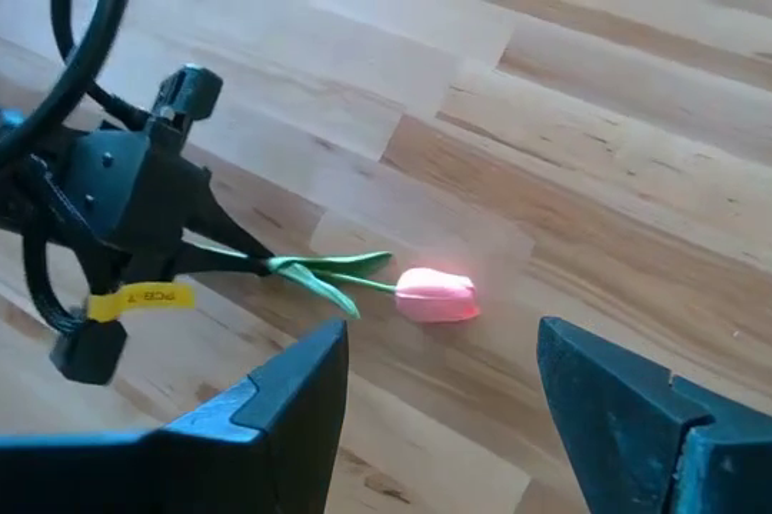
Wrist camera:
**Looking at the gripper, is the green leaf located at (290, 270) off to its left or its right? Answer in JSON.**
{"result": "left"}

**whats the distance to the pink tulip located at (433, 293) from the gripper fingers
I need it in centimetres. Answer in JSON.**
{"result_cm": 17.3}

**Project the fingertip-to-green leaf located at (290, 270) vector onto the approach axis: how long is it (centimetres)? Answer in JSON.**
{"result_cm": 19.8}

